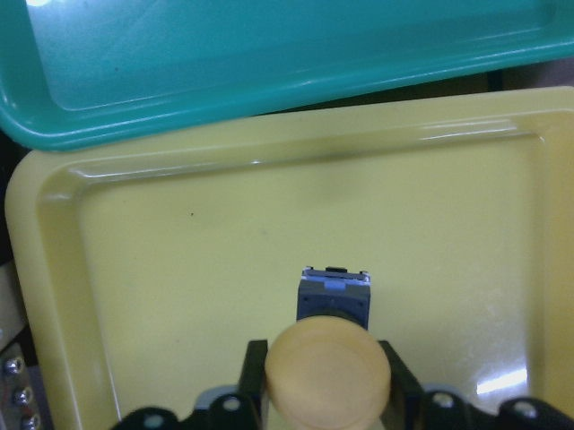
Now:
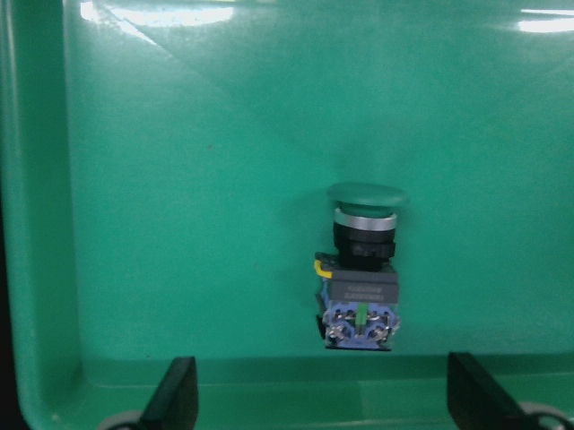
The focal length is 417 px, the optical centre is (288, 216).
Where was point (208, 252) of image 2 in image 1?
out of view
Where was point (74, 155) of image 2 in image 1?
out of view
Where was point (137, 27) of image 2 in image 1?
out of view
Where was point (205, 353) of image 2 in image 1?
[177, 54]
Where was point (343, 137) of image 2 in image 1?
out of view
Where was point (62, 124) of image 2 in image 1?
out of view
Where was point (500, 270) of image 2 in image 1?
out of view
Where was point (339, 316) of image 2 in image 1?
out of view
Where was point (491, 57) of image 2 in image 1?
out of view
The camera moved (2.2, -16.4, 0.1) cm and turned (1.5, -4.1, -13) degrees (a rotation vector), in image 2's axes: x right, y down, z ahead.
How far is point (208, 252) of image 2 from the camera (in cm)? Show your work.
Match in image 1: out of view, so can't triangulate
Estimated depth: about 21.8 cm
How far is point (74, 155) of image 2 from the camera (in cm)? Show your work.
Match in image 1: out of view, so can't triangulate
Estimated depth: about 20.9 cm
